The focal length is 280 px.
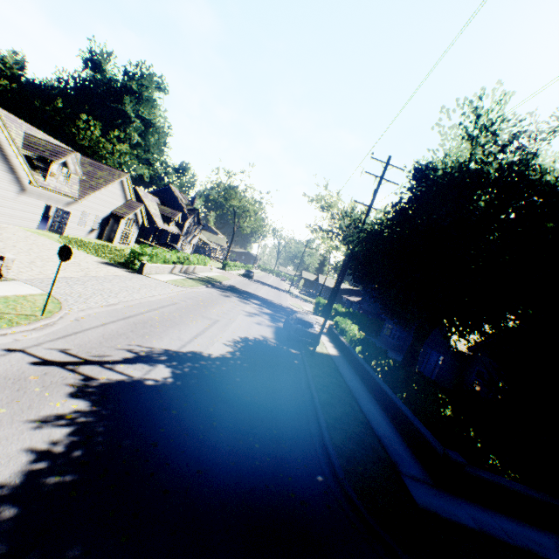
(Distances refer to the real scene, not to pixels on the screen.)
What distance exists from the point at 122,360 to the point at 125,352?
55 cm

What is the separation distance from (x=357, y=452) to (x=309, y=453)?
5.32ft

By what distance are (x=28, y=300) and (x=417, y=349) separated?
60.3ft

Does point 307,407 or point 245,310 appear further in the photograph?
point 245,310

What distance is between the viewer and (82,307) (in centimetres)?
1060

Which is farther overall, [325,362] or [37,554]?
[325,362]

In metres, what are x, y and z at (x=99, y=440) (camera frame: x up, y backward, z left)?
(-2.91, -5.05, 3.26)

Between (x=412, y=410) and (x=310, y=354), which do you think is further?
(x=310, y=354)

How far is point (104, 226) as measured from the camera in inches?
1193

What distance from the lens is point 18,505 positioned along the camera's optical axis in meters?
3.62

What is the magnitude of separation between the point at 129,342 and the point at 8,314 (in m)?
3.23

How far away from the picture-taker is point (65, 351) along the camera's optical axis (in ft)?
24.4

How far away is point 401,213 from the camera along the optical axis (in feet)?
38.5

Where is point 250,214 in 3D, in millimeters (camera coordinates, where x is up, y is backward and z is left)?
(16646, -71500, 7485)

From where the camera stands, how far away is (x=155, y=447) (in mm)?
5375

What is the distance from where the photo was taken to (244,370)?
10.6m

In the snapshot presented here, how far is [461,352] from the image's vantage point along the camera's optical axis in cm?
2186

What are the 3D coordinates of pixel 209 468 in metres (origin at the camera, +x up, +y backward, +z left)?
(-3.64, -5.38, 1.35)

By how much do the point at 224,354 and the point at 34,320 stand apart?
6.19 meters

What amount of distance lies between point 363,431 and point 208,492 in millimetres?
6067

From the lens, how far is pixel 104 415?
18.7 ft

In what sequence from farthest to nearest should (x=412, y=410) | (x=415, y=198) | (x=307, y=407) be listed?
(x=415, y=198) → (x=412, y=410) → (x=307, y=407)

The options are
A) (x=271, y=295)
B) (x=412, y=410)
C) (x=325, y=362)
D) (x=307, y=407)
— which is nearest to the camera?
(x=307, y=407)
